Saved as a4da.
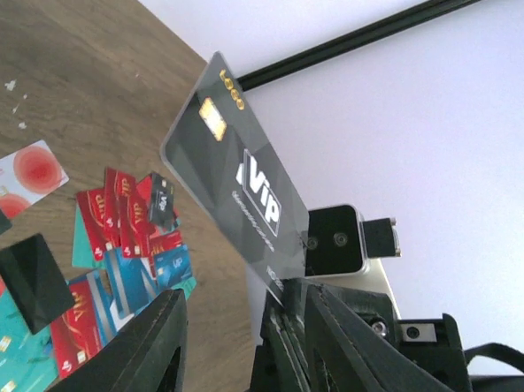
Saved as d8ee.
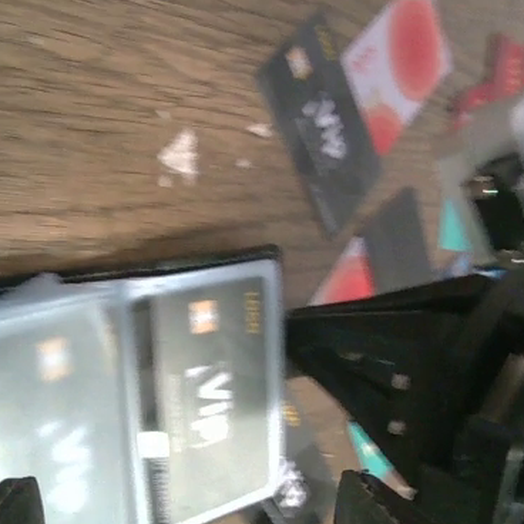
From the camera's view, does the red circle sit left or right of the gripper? right
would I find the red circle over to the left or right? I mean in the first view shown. left
